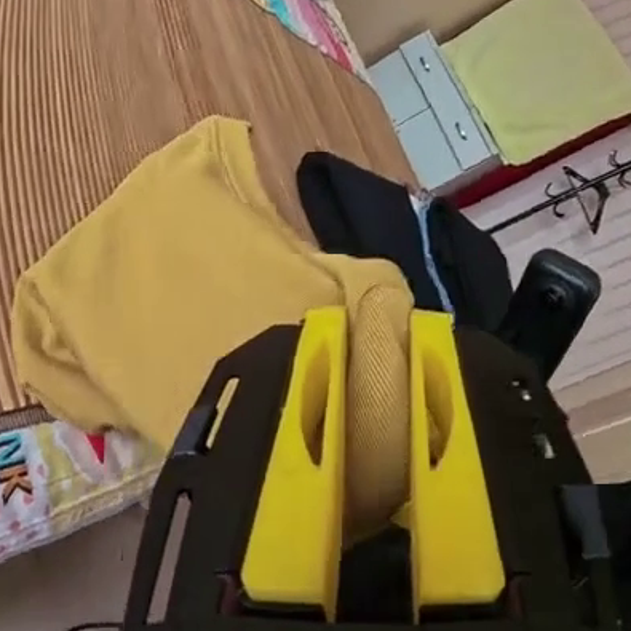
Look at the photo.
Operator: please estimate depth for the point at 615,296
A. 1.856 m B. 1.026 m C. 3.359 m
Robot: C.
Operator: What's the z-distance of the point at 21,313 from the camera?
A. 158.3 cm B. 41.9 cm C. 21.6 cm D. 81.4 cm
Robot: B.
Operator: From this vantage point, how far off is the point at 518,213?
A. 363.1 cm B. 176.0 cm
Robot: A.
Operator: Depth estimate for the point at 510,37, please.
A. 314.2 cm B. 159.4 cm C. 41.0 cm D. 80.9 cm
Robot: A.
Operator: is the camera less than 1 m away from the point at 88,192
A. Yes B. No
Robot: A.
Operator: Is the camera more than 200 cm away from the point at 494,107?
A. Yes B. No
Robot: A.
